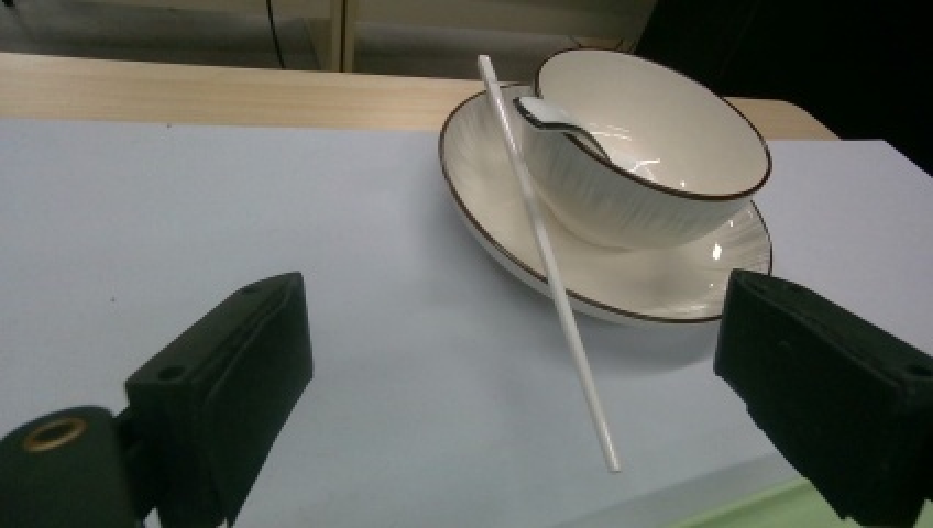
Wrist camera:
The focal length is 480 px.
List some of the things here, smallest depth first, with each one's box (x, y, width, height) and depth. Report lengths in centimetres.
- white ceramic spoon: [513, 97, 99, 64], 16.9 cm
- white plate: [440, 92, 332, 234], 24.1 cm
- white bowl: [524, 48, 246, 201], 24.8 cm

